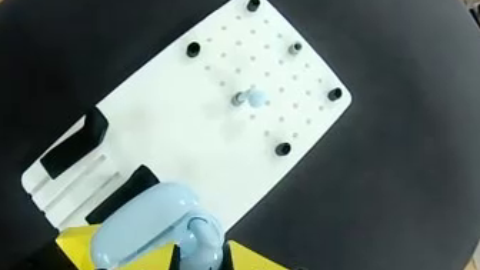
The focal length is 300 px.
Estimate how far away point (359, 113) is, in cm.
29.6
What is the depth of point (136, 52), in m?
0.27
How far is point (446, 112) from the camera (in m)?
0.32
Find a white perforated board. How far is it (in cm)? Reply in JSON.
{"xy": [176, 122], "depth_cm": 26.1}
